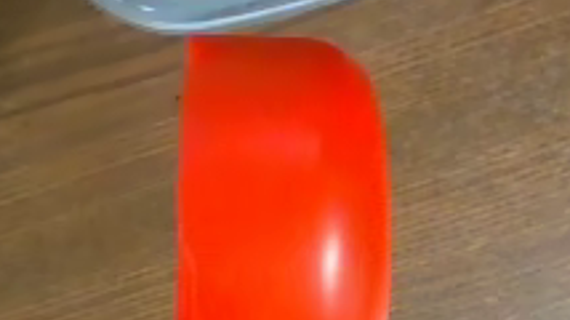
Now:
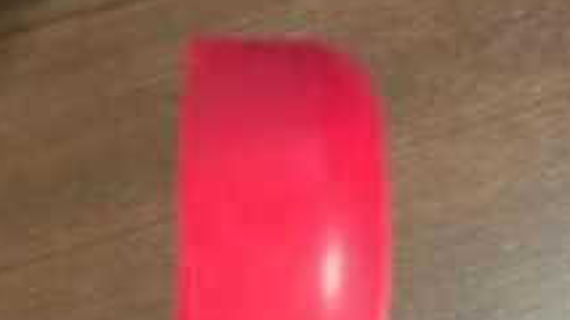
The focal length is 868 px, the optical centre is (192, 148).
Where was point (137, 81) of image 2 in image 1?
[146, 150]
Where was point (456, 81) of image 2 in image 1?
[438, 147]
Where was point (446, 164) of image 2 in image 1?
[430, 223]
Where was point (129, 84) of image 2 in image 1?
[139, 152]
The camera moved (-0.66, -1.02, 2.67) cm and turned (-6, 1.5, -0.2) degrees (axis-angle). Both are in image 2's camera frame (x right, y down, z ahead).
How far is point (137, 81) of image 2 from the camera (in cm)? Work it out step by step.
Match in image 1: (146, 150)
Lens distortion: small
With the camera's turn undone = (146, 150) rotated by (6, -1.5, 0.2) degrees = (123, 59)
Disparity in y = 59 − 81 = -22 px
Pixels from centre = 59 − 148 = -89 px
Depth = (focal length × move down − pixels from centre × move ahead) / disparity = (868 × (-1.02) − (-89) × 2.67) / (-22) = (-885.36 − (-237.63)) / (-22) = -647.73 / (-22) = 29.4 cm
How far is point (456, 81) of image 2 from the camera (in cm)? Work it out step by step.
Match in image 1: (438, 147)
Lens distortion: small
With the camera's turn undone = (438, 147) rotated by (6, -1.5, 0.2) degrees = (415, 57)
Disparity in x = 415 − 456 = -41 px
Pixels from centre = 415 − 192 = 223 px
Depth = (focal length × move right − pixels from centre × move ahead) / disparity = (868 × (-0.66) − 223 × 2.67) / (-41) = (-572.88 − 595.41) / (-41) = -1168.29 / (-41) = 28.5 cm
